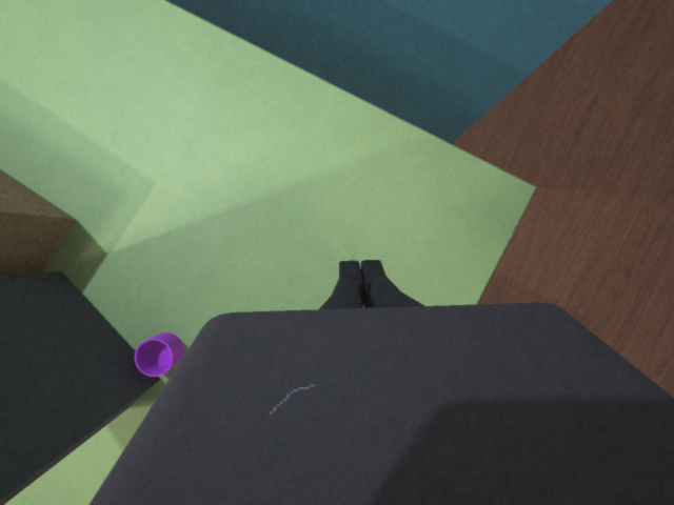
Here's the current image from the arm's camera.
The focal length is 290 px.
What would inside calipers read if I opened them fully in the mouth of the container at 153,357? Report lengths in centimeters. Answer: 2.7
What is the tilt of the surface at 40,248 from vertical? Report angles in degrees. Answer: 0
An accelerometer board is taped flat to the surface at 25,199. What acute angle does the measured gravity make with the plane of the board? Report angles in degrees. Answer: 0
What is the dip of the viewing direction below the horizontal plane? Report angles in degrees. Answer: 89
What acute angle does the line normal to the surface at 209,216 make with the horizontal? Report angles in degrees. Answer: 90
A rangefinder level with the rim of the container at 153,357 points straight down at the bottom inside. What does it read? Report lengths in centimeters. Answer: 1.6
